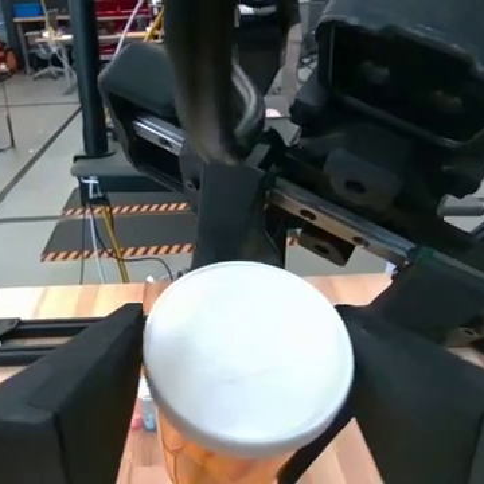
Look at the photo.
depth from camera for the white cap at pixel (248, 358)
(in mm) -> About 89 millimeters from the camera.
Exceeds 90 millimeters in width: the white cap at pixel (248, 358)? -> No.
